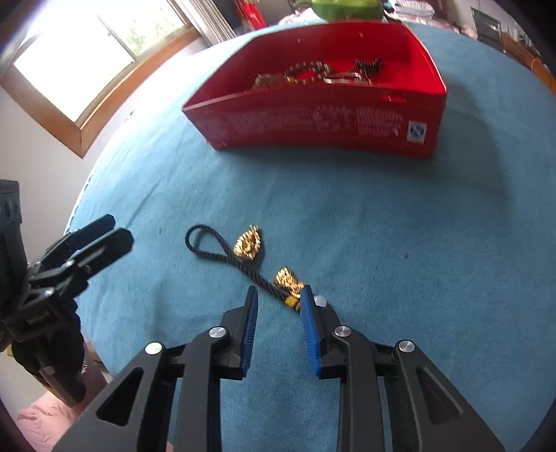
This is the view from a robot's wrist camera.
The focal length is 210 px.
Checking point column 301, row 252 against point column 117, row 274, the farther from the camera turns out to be point column 117, row 274.
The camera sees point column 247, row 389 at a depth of 13.2 cm.
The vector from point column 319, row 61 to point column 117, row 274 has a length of 44.0 cm.
